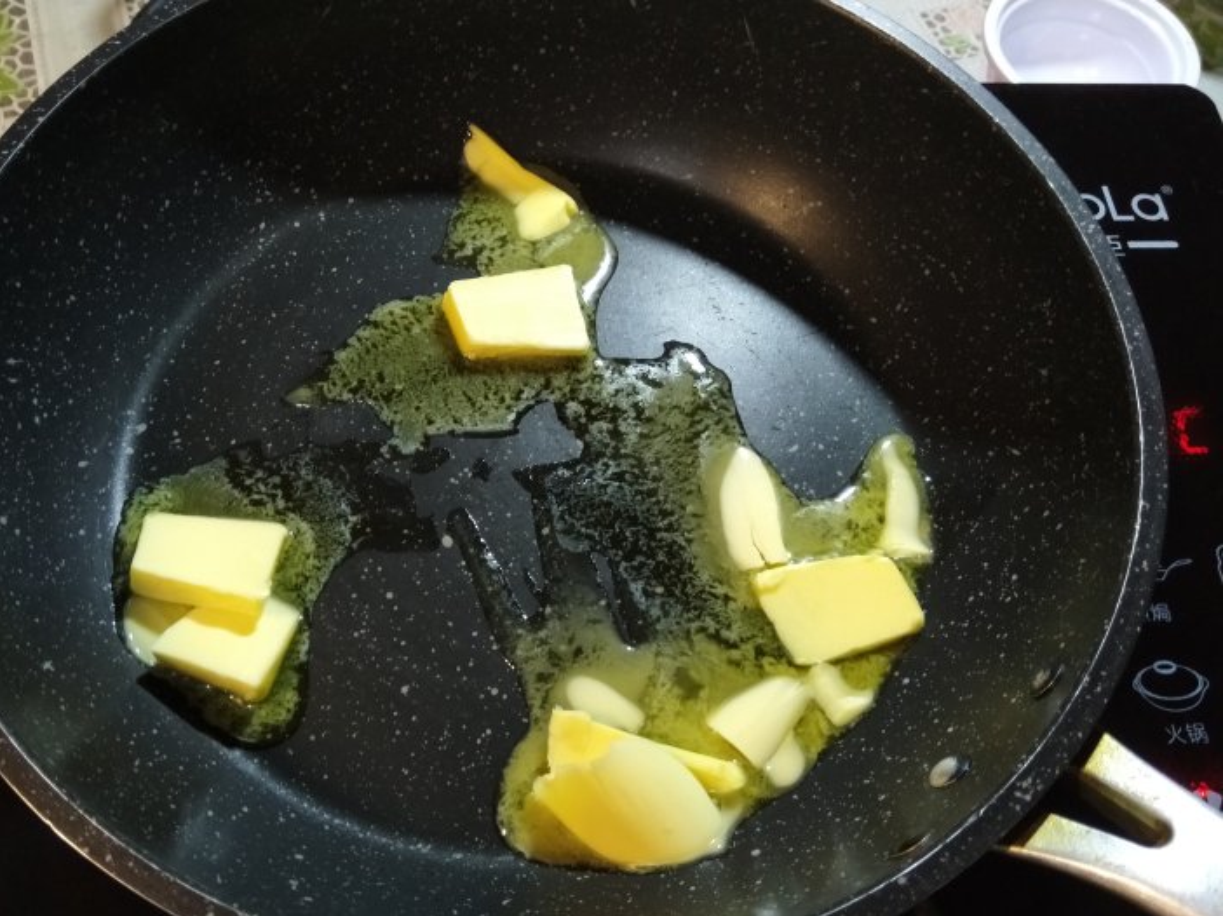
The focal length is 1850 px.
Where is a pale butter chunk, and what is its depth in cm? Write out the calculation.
Position in the image: (635, 805)
Edges: (539, 777), (727, 835)
Apparent span = √((727 − 539)² + (835 − 777)²) = 197 px
True span ≈ 3.9 cm
Depth = focal length × true span / apparent span = 1850 × 3.9 / 197 = 36.6 cm
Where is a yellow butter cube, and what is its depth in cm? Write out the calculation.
Position in the image: (837, 606)
Edges: (758, 603), (922, 608)
Apparent span = √((922 − 758)² + (608 − 603)²) = 164 px
True span ≈ 3.5 cm
Depth = focal length × true span / apparent span = 1850 × 3.5 / 164 = 39.5 cm
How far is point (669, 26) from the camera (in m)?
0.432
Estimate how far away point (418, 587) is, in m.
0.403
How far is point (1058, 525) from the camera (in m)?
0.392
